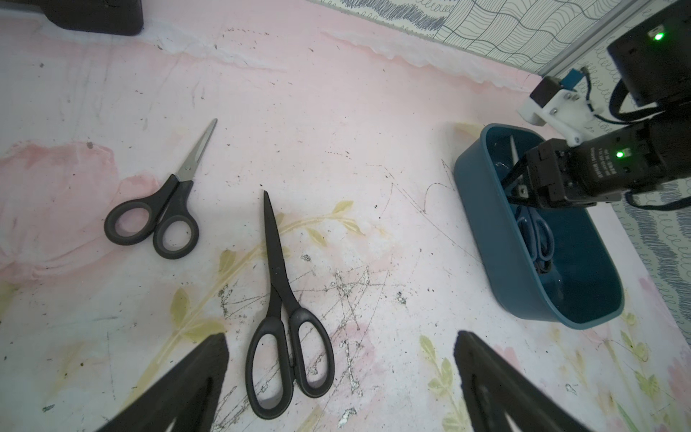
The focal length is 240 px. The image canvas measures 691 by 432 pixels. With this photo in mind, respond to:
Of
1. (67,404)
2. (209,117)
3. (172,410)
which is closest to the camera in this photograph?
(172,410)

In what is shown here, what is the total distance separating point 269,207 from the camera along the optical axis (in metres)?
0.239

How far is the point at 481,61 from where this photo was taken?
0.528 metres

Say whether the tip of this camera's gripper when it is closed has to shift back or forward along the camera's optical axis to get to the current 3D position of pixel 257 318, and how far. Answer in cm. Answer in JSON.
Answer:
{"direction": "forward", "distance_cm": 11.1}

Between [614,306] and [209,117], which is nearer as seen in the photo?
[209,117]

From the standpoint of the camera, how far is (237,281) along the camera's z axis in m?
0.211

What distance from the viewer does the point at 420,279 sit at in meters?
0.277

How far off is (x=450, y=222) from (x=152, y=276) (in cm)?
32.6

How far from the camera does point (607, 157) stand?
0.784 ft

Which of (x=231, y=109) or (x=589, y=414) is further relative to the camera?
(x=589, y=414)

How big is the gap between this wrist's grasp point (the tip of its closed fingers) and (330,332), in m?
0.139

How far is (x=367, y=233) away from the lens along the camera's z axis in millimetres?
274

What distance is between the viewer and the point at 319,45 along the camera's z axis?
1.184ft

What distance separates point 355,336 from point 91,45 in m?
0.370

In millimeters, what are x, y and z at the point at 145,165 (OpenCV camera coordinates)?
(-175, -37, 217)

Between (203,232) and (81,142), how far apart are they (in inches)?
4.85

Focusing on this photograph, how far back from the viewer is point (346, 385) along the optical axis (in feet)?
0.695

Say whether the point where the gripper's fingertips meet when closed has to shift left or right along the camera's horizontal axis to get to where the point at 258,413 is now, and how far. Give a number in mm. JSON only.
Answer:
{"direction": "left", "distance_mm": 61}

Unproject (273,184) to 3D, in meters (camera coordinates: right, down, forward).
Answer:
(-0.071, -0.025, 0.255)

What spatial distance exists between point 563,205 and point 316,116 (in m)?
0.300

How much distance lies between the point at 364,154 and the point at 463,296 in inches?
7.97

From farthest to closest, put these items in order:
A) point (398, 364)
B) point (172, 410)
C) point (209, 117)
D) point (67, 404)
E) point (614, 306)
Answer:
1. point (614, 306)
2. point (209, 117)
3. point (398, 364)
4. point (67, 404)
5. point (172, 410)

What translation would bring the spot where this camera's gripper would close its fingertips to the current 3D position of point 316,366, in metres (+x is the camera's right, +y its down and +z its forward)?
(-0.021, 0.076, 0.114)

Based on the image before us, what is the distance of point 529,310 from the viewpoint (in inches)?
10.53

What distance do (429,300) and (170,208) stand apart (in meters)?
0.270

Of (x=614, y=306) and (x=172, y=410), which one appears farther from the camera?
(x=614, y=306)

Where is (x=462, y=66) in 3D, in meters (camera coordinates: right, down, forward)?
(0.248, -0.274, 0.493)
